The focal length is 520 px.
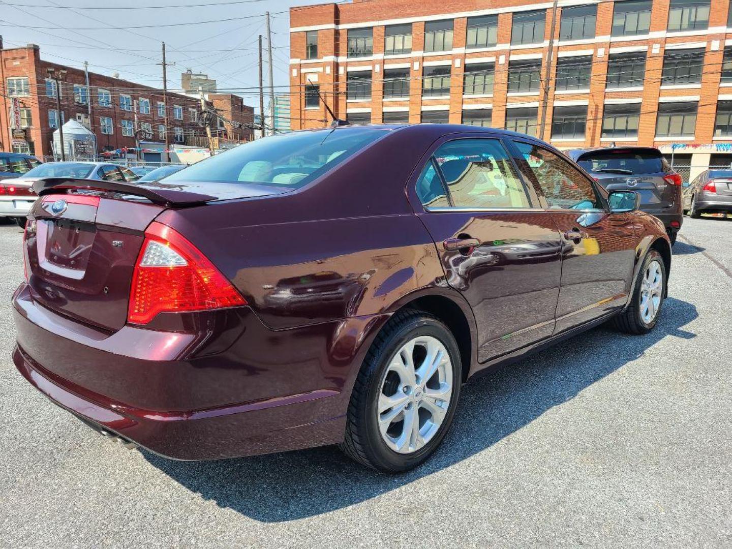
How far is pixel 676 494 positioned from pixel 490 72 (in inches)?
1832

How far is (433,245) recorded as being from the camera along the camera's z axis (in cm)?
238

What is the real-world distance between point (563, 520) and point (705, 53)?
46784 millimetres

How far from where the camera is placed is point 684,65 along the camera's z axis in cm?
3919

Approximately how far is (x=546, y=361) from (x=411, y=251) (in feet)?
6.82

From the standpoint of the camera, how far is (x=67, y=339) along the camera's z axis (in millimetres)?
2006

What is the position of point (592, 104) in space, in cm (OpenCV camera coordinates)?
(1784, -1332, 4125)

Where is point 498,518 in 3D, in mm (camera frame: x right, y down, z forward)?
(526, 970, 2084)

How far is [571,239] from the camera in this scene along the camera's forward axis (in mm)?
3281

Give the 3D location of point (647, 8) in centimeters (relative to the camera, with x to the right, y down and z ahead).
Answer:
(2109, -1995, 3934)

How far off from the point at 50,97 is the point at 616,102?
1794 inches

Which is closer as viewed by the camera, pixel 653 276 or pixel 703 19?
pixel 653 276

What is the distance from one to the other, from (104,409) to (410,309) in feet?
4.16

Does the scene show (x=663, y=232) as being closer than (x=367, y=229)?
No

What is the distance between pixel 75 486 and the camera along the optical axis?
2.25 metres

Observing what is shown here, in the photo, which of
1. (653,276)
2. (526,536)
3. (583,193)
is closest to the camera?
(526,536)

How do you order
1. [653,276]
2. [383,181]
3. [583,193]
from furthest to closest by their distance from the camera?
[653,276], [583,193], [383,181]

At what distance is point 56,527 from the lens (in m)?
1.98

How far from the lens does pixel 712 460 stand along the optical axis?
99.1 inches

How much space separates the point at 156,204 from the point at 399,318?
107cm

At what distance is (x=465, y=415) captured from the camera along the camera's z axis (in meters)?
2.98

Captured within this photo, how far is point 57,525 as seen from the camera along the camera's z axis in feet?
6.54

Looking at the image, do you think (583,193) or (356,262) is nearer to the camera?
(356,262)
